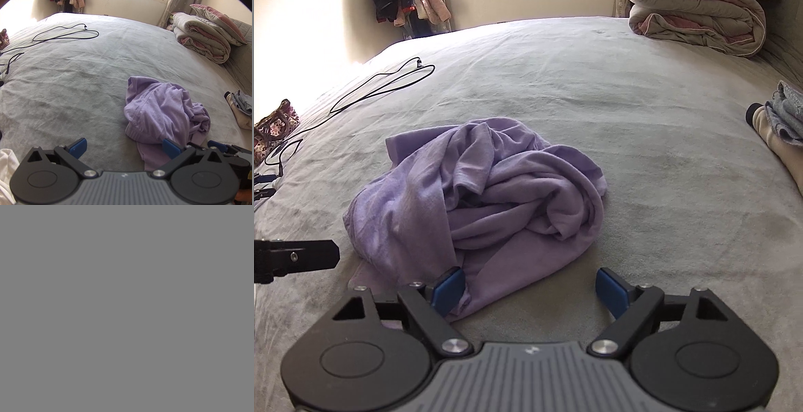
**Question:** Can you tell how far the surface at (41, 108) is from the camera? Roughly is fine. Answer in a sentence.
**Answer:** Relative to the camera, the surface at (41, 108) sits at a depth of 192 millimeters.

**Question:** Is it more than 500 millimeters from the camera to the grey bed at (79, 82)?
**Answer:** No.

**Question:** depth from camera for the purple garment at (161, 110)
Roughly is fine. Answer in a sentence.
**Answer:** The purple garment at (161, 110) sits 203 millimeters from the camera.

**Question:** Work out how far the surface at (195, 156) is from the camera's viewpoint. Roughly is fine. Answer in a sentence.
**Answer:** The depth of the surface at (195, 156) is 79 millimeters.

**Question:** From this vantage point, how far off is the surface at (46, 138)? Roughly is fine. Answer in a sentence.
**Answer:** The depth of the surface at (46, 138) is 162 millimeters.

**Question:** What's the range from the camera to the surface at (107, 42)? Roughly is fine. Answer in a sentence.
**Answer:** In this image, the depth of the surface at (107, 42) is roughly 439 millimeters.

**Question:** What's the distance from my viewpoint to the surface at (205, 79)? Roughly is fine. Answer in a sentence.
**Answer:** The camera is separated from the surface at (205, 79) by 428 millimeters.

